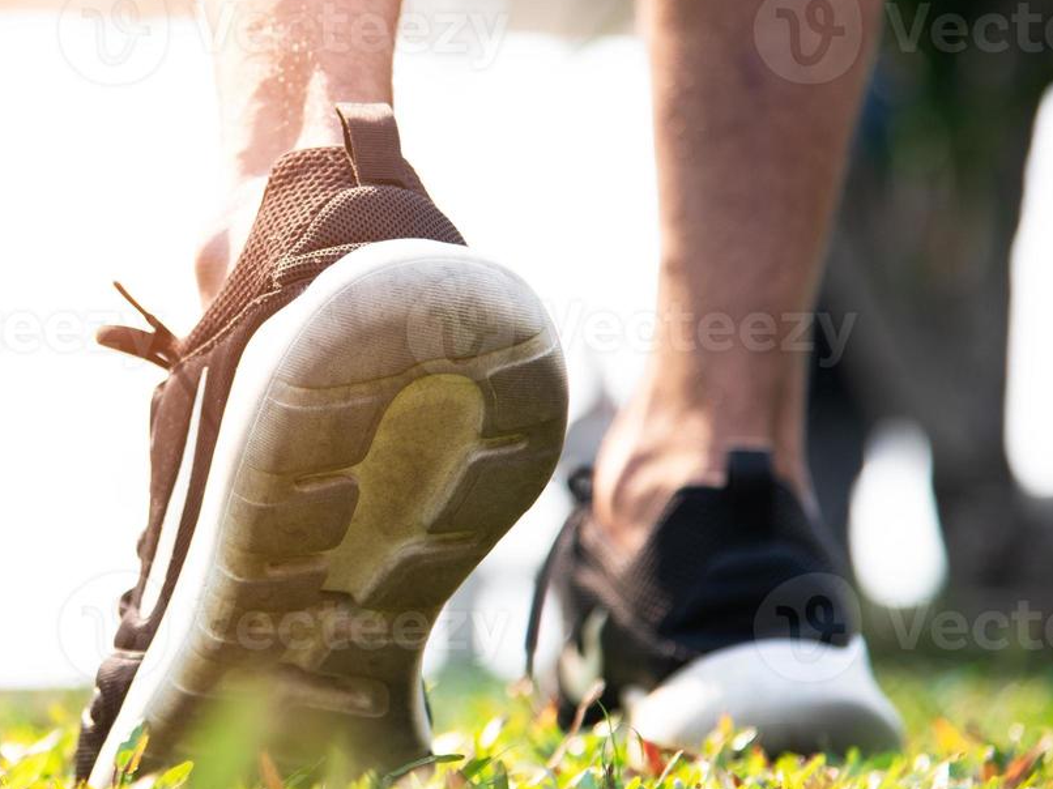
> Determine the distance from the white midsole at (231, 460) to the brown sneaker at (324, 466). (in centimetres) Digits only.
2.6
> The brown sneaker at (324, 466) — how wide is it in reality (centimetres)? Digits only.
12.8
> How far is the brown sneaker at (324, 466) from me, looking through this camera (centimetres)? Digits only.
72.7
